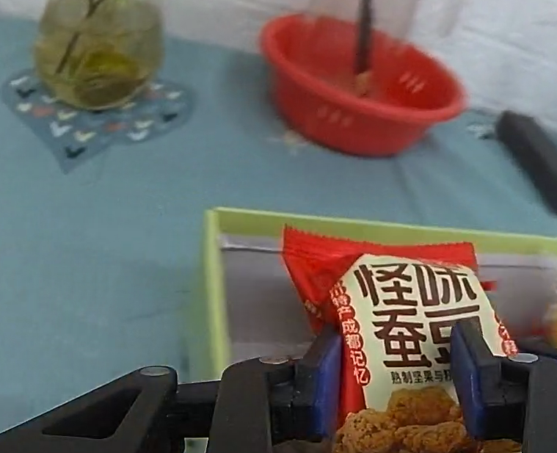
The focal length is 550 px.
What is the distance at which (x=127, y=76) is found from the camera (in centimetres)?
41.0

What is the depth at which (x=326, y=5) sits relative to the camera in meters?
0.452

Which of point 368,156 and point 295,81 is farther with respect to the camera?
point 368,156

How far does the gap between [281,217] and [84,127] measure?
23.6 centimetres

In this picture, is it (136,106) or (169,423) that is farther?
(136,106)

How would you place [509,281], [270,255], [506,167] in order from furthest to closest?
[506,167] → [509,281] → [270,255]

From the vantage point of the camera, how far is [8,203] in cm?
32.3

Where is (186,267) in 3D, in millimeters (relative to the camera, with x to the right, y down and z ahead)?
(-56, 24, 326)

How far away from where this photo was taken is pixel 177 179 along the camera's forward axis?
15.10 inches

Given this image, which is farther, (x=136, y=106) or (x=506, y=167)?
(x=506, y=167)

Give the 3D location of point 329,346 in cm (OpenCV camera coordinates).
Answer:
(1.1, 2.8, 12.6)

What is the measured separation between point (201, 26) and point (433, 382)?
486 mm

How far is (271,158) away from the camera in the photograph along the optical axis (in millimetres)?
432

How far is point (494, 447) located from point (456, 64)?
0.530 meters

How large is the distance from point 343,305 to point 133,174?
265 mm

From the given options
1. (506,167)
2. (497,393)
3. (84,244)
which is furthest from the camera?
(506,167)

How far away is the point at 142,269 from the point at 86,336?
0.190ft

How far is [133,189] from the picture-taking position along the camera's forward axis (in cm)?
36.3

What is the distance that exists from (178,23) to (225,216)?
1.233 feet

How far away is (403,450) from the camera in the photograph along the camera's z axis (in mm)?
132

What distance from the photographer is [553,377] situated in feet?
0.285

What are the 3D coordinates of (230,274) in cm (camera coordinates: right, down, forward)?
(-2.3, 2.2, 25.2)

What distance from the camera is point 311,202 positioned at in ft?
1.315
